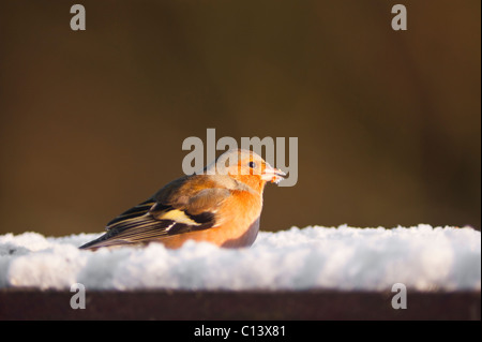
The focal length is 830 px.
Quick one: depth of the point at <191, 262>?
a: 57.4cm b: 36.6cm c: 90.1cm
b
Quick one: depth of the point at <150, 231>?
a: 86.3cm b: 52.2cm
b
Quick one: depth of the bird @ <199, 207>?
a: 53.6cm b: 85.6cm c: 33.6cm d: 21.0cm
a
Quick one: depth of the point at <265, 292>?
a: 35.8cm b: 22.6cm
a
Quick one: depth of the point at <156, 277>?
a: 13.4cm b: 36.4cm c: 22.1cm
b
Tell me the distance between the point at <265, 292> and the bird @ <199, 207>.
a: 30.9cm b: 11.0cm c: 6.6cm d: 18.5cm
d
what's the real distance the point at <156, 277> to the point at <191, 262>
1.6cm.
